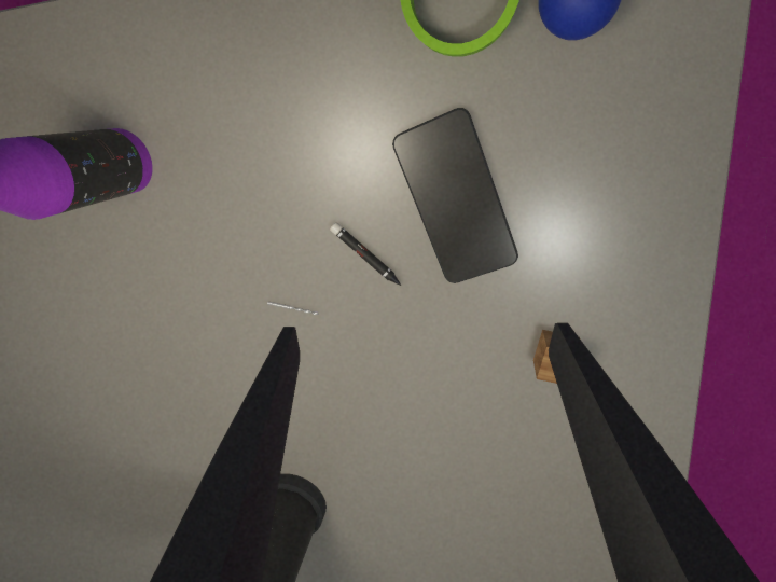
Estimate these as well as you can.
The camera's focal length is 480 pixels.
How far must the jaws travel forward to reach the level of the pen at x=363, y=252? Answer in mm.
264 mm

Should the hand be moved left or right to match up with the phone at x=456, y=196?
right

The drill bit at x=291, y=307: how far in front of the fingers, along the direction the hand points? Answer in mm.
267 mm

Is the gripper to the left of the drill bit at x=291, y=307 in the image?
nope

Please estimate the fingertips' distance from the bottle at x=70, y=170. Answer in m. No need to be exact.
0.36 m

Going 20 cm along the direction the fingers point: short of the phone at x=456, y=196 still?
yep

